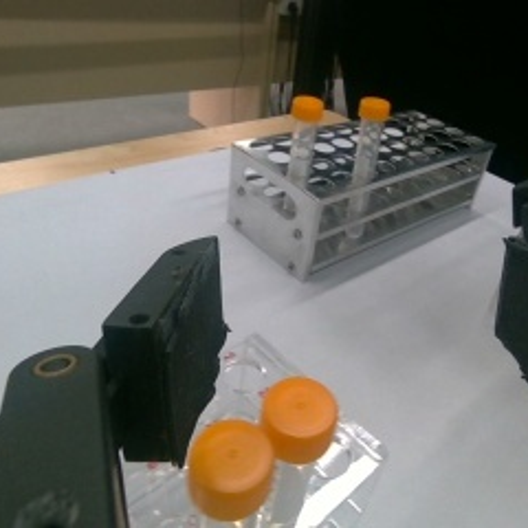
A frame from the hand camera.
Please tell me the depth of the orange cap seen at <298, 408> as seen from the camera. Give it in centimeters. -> 12.6 cm
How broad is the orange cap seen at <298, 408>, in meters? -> 0.019 m
